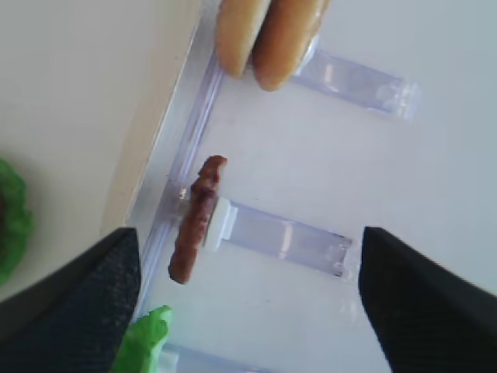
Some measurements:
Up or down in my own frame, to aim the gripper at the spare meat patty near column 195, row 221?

down

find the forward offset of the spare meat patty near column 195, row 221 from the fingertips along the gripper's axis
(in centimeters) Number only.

9.4

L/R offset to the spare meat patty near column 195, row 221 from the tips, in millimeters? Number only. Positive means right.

-32

